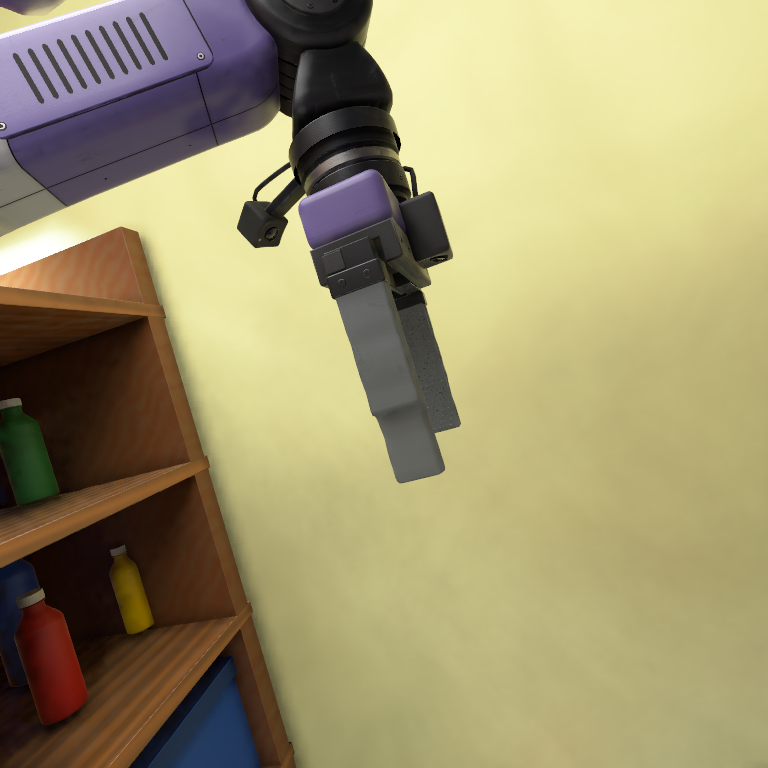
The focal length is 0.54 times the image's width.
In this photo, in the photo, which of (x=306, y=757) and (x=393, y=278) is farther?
(x=306, y=757)

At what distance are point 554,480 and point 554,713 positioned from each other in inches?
19.70

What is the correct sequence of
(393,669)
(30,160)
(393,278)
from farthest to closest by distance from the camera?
(393,669)
(393,278)
(30,160)

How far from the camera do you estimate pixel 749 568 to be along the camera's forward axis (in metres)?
0.797

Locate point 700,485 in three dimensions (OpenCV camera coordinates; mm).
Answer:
(592, 190, 800)

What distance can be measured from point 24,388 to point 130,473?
0.335 m

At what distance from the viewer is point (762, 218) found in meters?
0.740

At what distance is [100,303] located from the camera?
2.670 ft

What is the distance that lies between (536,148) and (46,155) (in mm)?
809

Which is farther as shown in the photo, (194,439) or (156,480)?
(194,439)

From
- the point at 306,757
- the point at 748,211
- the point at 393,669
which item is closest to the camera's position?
the point at 748,211

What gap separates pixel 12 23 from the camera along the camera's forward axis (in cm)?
99.1

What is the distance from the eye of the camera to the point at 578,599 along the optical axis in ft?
2.834

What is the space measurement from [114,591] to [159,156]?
1.063 m

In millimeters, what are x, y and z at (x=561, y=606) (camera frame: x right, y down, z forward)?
(362, 453, 872)

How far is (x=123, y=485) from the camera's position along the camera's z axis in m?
0.840

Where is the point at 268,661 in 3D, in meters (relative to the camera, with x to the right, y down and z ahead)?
(-0.275, 0.662, 1.020)

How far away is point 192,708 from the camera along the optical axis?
32.64 inches

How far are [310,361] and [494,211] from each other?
0.479 meters

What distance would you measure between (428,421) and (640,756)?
3.642 ft

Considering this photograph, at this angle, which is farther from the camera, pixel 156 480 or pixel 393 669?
pixel 393 669

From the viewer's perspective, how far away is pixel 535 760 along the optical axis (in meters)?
0.914

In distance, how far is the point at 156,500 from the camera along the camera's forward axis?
0.968 m
